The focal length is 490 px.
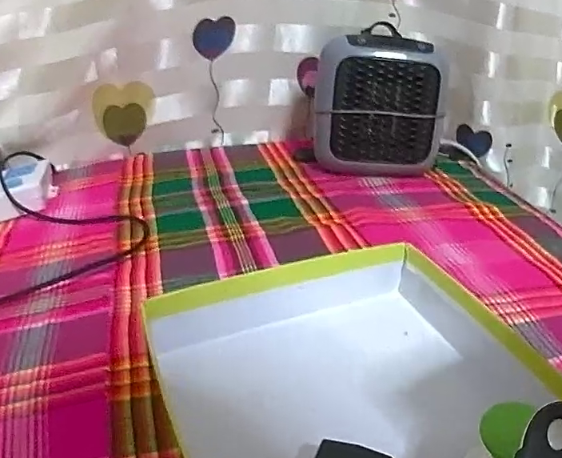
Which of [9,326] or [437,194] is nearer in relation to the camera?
[9,326]

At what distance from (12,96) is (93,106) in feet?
0.296

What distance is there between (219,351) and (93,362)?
67 millimetres

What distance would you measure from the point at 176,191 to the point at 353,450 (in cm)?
31.8

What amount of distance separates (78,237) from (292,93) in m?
0.275

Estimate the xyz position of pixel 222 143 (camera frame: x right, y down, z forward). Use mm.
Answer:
(-66, -95, 540)

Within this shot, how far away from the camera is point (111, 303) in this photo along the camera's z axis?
11.09 inches

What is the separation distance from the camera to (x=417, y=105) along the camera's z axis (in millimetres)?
427

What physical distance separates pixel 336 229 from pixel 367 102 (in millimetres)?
140

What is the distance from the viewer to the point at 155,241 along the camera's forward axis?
348mm

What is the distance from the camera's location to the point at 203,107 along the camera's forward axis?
0.512m

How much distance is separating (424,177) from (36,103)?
1.318 feet

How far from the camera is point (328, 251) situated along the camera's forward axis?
0.331 m

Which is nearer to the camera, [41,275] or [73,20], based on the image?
[41,275]

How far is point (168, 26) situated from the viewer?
45.5 centimetres

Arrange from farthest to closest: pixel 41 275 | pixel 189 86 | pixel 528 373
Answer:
pixel 189 86 → pixel 41 275 → pixel 528 373

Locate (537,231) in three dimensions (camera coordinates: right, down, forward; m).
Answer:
(0.213, -0.007, 0.377)

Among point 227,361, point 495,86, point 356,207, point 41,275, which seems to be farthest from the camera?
point 495,86

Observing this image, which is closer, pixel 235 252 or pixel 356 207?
pixel 235 252

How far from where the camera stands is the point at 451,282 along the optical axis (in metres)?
0.238

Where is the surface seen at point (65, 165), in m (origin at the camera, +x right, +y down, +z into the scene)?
(-0.234, -0.080, 0.500)

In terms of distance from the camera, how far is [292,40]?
494 mm

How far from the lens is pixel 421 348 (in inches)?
9.43
